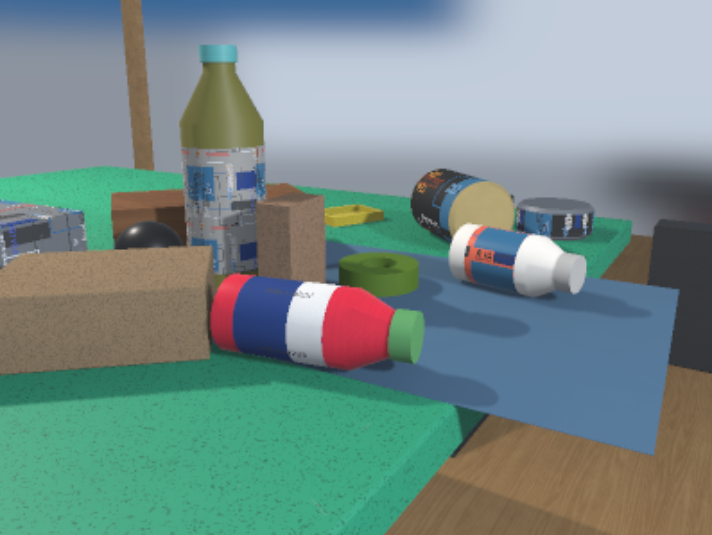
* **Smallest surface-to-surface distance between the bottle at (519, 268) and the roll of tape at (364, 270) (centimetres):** 2.6
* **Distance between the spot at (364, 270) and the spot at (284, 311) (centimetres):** 15.6
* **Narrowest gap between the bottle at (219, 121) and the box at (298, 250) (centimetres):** 2.8
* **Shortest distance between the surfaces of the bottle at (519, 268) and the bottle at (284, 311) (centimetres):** 14.3
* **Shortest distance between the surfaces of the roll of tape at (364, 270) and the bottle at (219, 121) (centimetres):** 6.3
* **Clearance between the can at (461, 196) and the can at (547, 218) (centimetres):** 4.5
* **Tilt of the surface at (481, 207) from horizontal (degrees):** 90
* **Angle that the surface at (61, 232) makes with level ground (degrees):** 90
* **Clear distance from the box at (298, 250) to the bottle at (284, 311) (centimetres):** 5.0
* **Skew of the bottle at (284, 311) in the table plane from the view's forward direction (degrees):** 70
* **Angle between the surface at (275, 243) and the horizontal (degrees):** 90
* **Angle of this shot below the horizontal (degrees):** 16
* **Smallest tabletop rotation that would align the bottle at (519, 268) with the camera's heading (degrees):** 47
